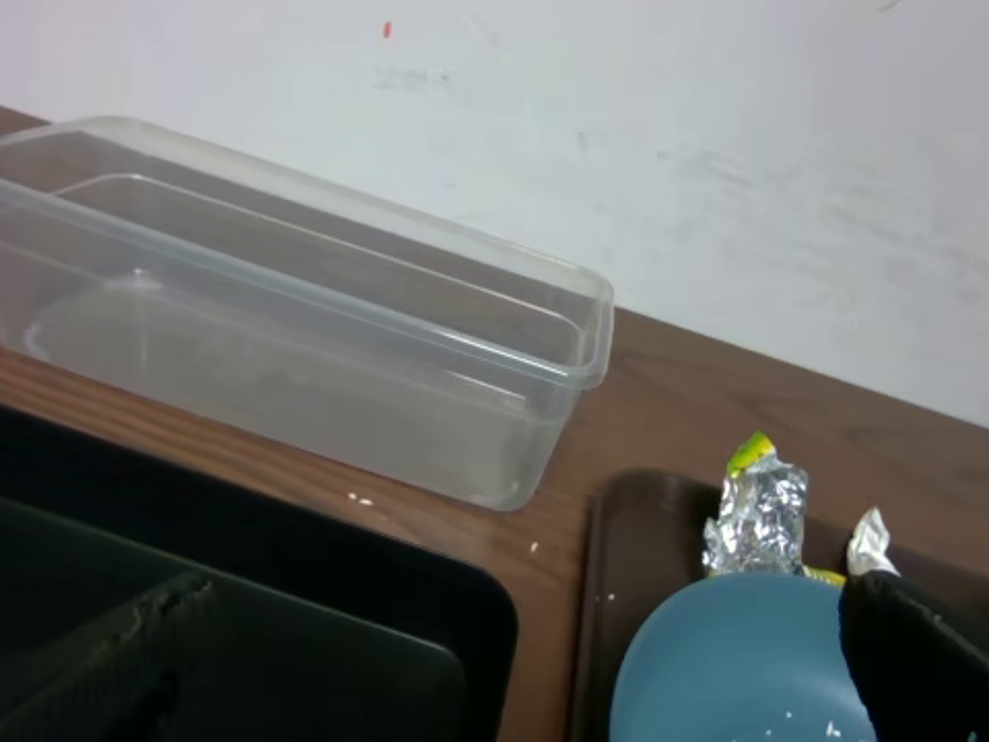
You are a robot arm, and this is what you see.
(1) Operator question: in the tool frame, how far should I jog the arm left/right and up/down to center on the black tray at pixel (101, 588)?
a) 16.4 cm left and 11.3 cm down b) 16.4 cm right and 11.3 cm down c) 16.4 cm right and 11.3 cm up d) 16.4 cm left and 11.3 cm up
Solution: a
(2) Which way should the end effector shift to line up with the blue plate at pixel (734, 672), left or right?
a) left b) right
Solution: b
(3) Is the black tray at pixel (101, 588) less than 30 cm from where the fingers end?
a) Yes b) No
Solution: a
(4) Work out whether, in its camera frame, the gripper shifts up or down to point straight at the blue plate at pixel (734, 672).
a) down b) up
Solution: a
